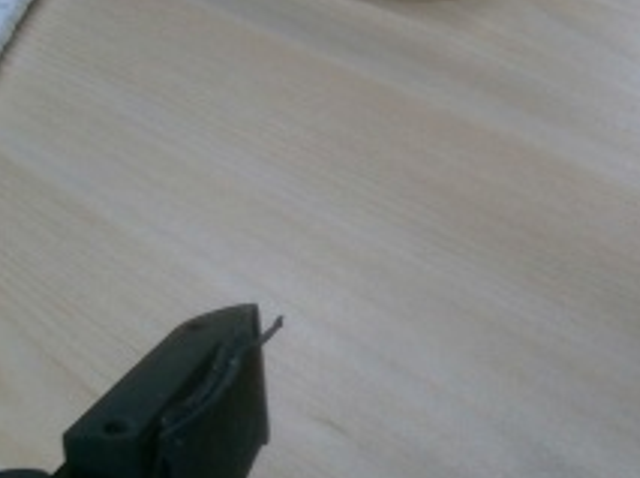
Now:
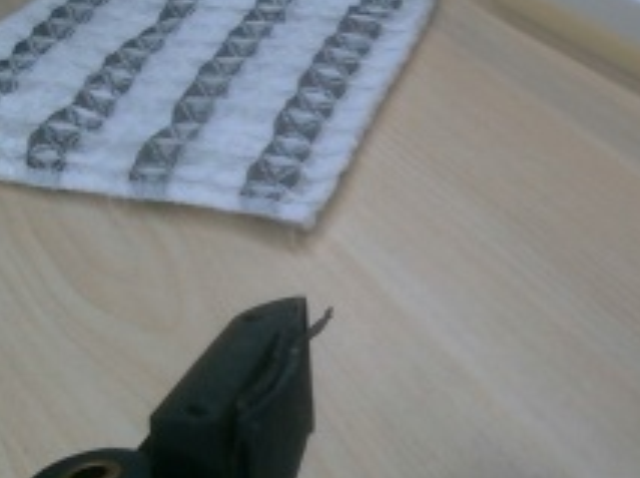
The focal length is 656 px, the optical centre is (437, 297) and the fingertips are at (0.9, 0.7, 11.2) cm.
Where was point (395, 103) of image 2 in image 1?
[37, 17]
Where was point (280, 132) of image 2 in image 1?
out of view
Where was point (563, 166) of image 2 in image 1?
[191, 37]
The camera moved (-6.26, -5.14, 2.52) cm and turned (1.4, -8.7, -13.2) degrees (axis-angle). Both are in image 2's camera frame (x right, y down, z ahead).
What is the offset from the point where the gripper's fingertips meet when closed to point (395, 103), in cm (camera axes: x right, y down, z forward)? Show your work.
Same point in image 1: (37, 17)
Lens distortion: small
Without the rotation = (37, 17) rotated by (-1.4, 8.7, 13.2) degrees = (230, -12)
Disparity in x = 230 − 395 = -165 px
Pixels from centre = 230 − 437 = -207 px
Depth = (focal length × move right − pixels from centre × move ahead) / disparity = (656 × (-6.26) − (-207) × 2.52) / (-165) = (-4106.56 − (-521.64)) / (-165) = -3584.92 / (-165) = 21.7 cm
Right of the camera = (x − centre x) × depth / focal length = (395 − 437) × 21.7 / 656 = -1.4 cm
Down from the camera = (y − centre y) × depth / focal length = (103 − 297) × 21.7 / 656 = -6.4 cm
From the fingertips = (right, down, depth) − fingertips = (-1.4, -6.4, 21.7) − (0.9, 0.7, 11.2) = (-2.3, -7.1, 10.5) cm
Would closing now pinch that exact spot? no
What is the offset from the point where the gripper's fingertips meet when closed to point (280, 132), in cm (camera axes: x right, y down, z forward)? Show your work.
Same point in image 1: out of view, so can't triangulate
Estimated depth ≈ 19.9 cm
Right of the camera = (x − centre x) × depth / focal length = (280 − 437) × 19.9 / 656 = -4.8 cm
Down from the camera = (y − centre y) × depth / focal length = (132 − 297) × 19.9 / 656 = -5.0 cm
From the fingertips = (right, down, depth) − fingertips = (-4.8, -5.0, 19.9) − (0.9, 0.7, 11.2) = (-5.7, -5.7, 8.7) cm
Would closing now pinch that exact spot? no
